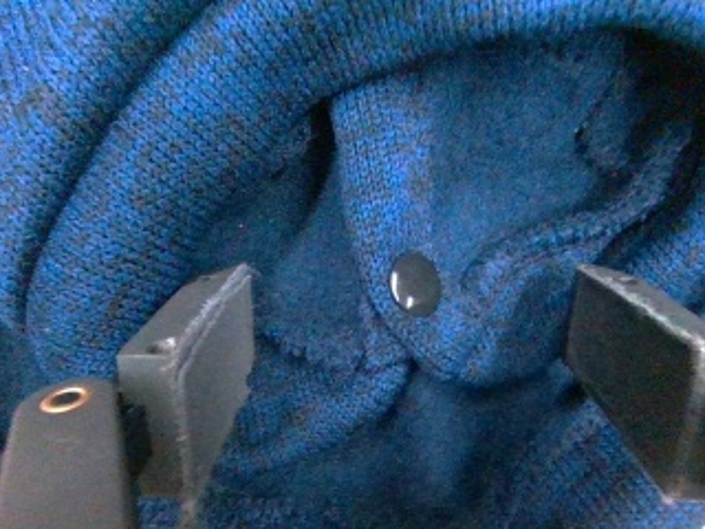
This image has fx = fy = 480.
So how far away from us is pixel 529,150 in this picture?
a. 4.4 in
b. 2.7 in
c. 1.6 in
a. 4.4 in

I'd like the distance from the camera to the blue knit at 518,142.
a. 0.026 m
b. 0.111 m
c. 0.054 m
b. 0.111 m

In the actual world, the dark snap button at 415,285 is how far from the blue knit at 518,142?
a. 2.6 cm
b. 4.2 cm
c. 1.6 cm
b. 4.2 cm

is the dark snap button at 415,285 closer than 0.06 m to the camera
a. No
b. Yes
a. No

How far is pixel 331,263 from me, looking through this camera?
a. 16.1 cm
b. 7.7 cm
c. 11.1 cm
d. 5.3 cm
c. 11.1 cm

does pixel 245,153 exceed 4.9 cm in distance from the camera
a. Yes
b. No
a. Yes

